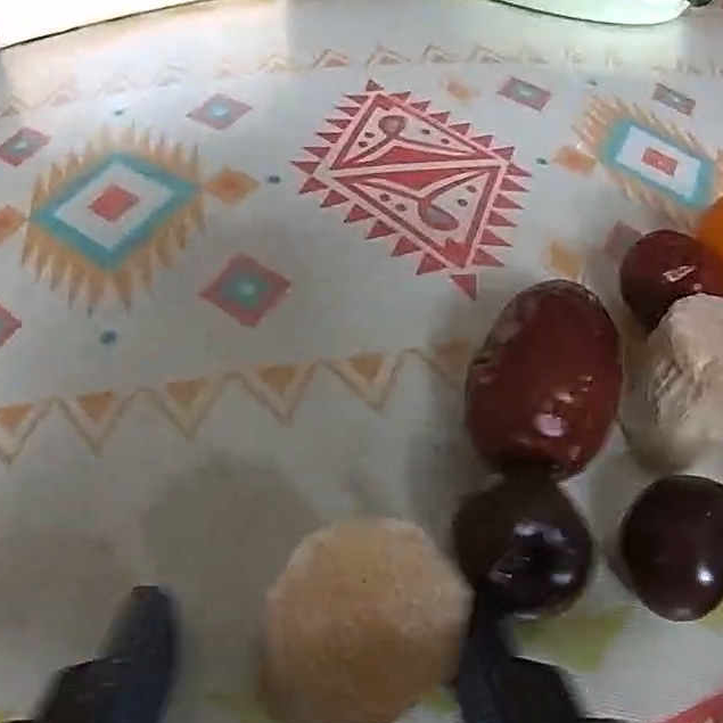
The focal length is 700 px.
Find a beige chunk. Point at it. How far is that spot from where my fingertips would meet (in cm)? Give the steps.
Where the fingertips would meet: at (309, 604), depth ≈ 13.1 cm
Beige chunk: at (367, 617), depth ≈ 10.2 cm
Forward = object depth - fingertip depth = 10.2 - 13.1 = -2.9 cm
Right of the fingertips ≈ 0.9 cm
Down from the fingertips ≈ -0.6 cm
Total distance = √(forward² + right² + down²) = √((-2.9)² + 0.9² + (-0.6)²) = 3.1 cm
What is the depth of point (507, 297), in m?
0.18
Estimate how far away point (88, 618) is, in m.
0.13
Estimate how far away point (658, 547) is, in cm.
11.8
